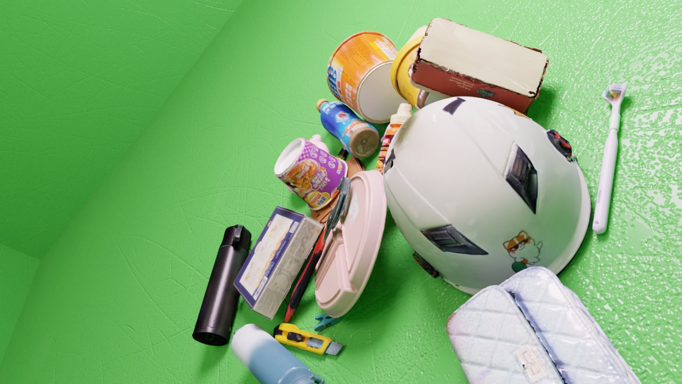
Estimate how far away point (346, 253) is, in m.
0.722
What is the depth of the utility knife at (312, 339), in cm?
76.6
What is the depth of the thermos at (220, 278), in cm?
98.8
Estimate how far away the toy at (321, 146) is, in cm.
102.5
